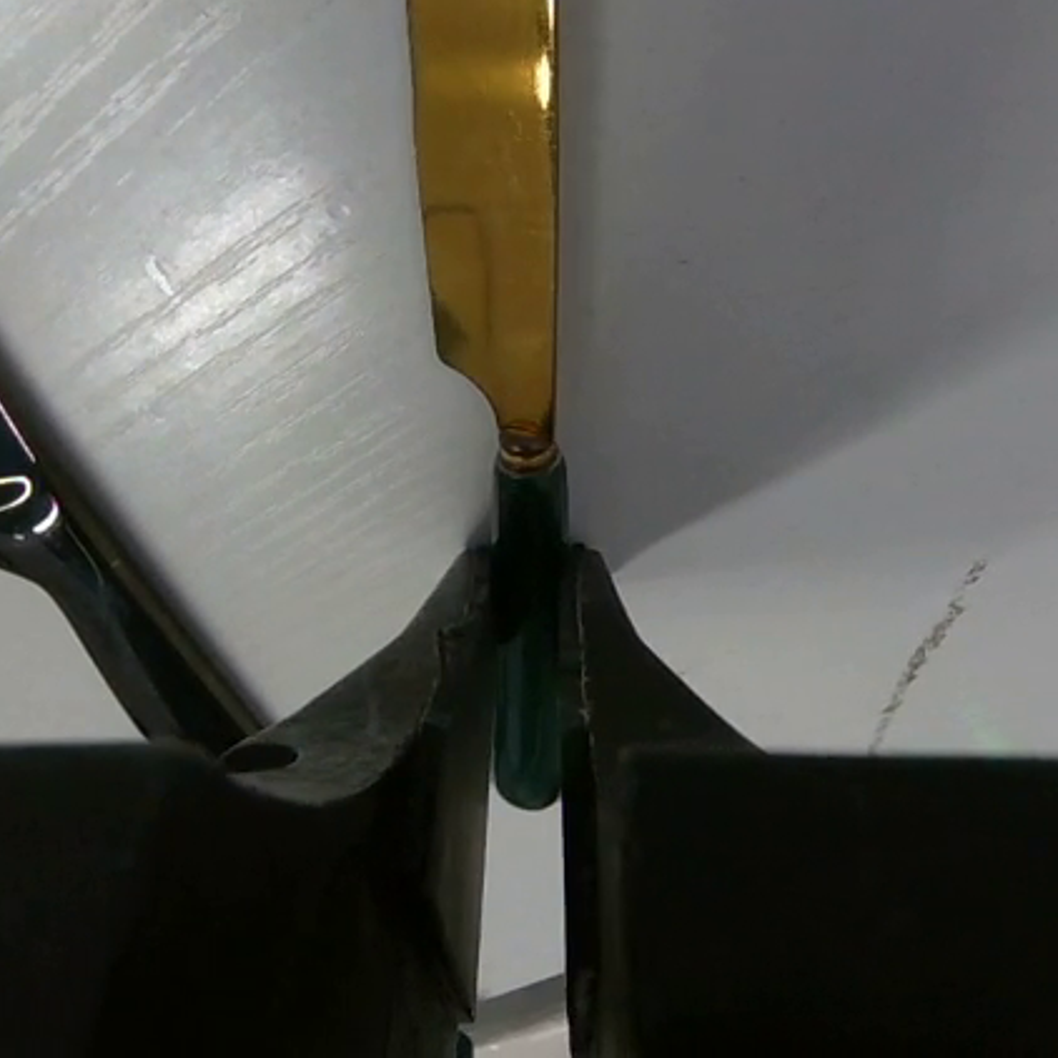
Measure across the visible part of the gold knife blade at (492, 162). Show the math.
Real size ≈ 1.4 cm
Endpoints: (416, 163), (554, 162)
Apparent size = √((554 − 416)² + (163 − 162)²) = 138 px
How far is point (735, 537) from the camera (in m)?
0.15
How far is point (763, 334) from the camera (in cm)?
12.1
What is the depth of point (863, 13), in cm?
9.6
